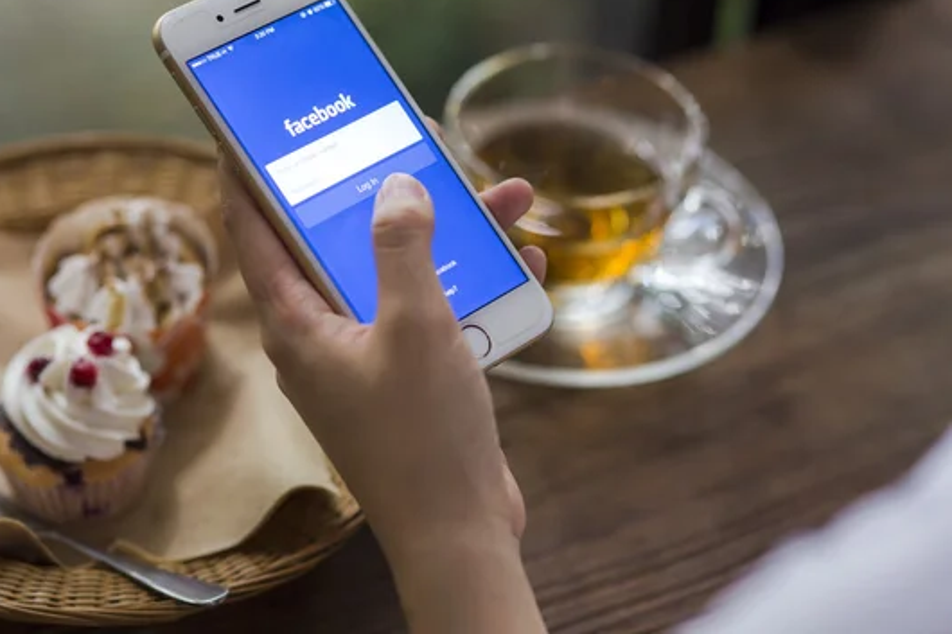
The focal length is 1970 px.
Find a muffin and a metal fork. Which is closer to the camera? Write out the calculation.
Muffin: pixel (133, 281), depth ~ 70.6 cm
Metal fork: pixel (139, 572), depth ~ 62.9 cm
Compare the depths: 62.9 < 70.6
Answer: metal fork
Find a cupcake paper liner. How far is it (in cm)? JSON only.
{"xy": [83, 494], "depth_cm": 65.0}
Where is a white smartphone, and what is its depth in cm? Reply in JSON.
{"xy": [340, 146], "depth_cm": 63.0}
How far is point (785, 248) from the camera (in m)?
0.782
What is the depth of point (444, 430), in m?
0.554
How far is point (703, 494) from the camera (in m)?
0.691
